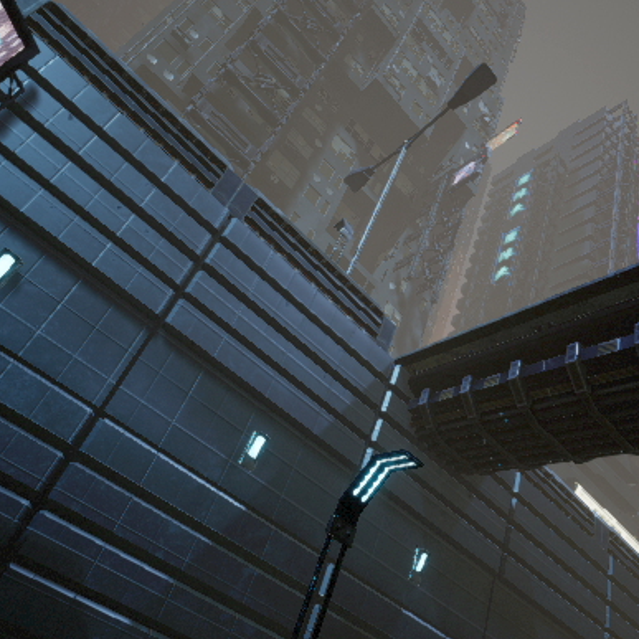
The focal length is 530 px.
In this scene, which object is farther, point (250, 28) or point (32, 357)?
point (250, 28)

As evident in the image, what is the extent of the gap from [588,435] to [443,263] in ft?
97.9

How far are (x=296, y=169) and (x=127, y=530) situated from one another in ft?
104

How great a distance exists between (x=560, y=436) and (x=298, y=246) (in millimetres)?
8068

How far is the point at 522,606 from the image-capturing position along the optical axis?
15.3 metres

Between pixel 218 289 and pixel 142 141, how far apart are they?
143 inches

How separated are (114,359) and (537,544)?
1430 cm

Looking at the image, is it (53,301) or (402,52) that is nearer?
(53,301)

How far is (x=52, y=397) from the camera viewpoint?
29.4 ft

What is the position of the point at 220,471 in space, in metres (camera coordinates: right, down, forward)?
(-2.10, 3.22, 10.69)

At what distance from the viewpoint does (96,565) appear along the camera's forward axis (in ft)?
27.5

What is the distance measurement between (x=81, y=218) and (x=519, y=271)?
6117 cm

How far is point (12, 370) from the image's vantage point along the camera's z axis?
8.73 metres

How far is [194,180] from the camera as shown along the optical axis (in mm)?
12702

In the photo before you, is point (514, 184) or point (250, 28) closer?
point (250, 28)

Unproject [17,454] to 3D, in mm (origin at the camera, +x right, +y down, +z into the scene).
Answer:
(-5018, 2249, 8286)

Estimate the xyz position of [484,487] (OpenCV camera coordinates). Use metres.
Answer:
(4.97, 5.14, 15.67)

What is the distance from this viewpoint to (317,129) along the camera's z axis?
133ft

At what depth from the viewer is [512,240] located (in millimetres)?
66006

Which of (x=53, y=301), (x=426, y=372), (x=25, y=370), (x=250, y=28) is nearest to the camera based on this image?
(x=25, y=370)

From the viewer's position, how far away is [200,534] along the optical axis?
32.6ft

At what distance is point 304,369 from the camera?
12.8 metres

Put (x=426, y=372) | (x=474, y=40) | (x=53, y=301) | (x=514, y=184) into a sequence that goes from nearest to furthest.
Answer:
(x=53, y=301)
(x=426, y=372)
(x=474, y=40)
(x=514, y=184)
